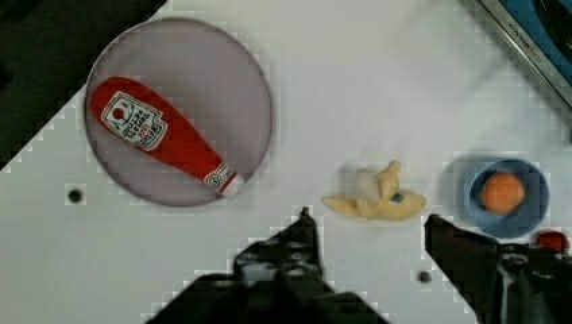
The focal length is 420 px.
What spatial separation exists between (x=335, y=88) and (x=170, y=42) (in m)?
0.228

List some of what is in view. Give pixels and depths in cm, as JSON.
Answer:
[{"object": "banana", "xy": [374, 199], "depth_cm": 55.8}]

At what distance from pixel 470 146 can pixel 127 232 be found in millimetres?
486

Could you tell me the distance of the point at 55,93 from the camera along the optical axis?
49.76 inches

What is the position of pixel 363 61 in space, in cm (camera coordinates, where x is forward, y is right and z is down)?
(57.7, 9.8, -13.2)

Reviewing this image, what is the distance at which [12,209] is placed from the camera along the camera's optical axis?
0.573m

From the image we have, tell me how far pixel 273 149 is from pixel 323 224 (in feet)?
0.411

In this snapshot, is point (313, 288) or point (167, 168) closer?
point (313, 288)

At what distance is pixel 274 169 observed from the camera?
0.575 m

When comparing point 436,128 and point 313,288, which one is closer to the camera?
point 313,288

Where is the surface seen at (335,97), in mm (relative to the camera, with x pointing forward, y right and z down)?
(576, 59, -82)

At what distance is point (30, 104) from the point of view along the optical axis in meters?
1.262

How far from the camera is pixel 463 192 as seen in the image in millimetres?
573

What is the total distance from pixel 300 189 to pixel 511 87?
32.5 centimetres

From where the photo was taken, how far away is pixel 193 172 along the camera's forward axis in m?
0.524

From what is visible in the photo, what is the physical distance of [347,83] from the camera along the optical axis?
57.6 centimetres

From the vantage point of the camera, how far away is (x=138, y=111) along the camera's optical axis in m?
0.513
